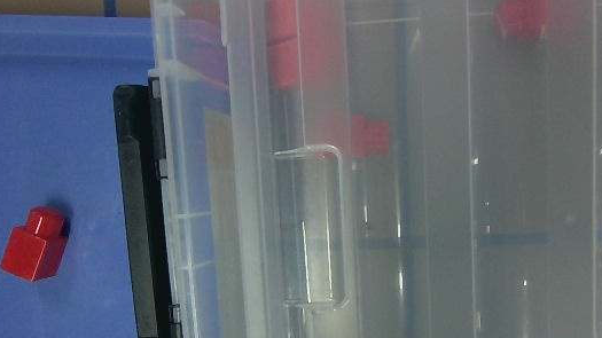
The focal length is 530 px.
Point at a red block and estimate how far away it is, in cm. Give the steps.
Location: (37, 243)
Opposite edges: (24, 279), (48, 208)
Size in the image = sqrt((48 - 24)^2 + (279 - 208)^2) = 75 px
True size: about 6.0 cm
Depth = focal length * true size / size in the image = 530 * 6.0 / 75 = 42.4 cm
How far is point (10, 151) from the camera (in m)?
0.449
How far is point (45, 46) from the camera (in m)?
0.428
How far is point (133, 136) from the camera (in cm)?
29.2
